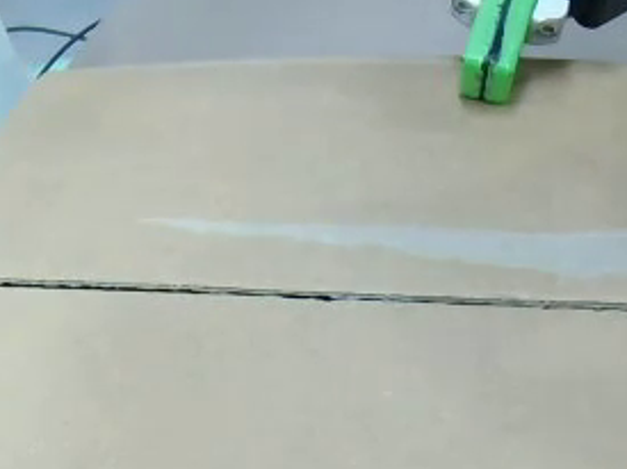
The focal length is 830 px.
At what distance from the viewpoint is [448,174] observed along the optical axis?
245 millimetres

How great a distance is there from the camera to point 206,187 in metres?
0.26

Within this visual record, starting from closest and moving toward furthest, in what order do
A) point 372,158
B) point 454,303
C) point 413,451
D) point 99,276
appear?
point 413,451 < point 454,303 < point 99,276 < point 372,158

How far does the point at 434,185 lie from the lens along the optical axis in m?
0.24

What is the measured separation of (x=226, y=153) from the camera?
26.8 cm

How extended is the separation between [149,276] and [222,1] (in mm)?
397

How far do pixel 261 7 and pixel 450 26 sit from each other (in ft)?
0.44

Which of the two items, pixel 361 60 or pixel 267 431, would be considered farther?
pixel 361 60

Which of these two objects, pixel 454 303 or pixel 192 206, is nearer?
pixel 454 303

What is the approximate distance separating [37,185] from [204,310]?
9.2 centimetres

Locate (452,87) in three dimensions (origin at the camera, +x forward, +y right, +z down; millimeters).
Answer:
(279, 47, -51)

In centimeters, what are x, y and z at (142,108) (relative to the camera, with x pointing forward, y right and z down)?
(29.9, -6.3, -4.7)

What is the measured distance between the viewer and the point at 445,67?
0.29m

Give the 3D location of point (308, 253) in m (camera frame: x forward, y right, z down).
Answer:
(0.228, -0.001, 0.005)

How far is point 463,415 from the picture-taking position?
184 mm

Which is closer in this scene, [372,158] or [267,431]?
[267,431]

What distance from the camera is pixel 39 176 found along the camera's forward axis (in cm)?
27.6

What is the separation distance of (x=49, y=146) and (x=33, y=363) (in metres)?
0.10

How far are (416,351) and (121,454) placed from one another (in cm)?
7.5

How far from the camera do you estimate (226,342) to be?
210 millimetres

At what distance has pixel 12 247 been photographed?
249 millimetres

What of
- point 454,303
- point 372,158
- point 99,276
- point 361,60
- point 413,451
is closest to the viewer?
point 413,451

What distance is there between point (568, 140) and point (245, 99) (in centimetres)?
11.3
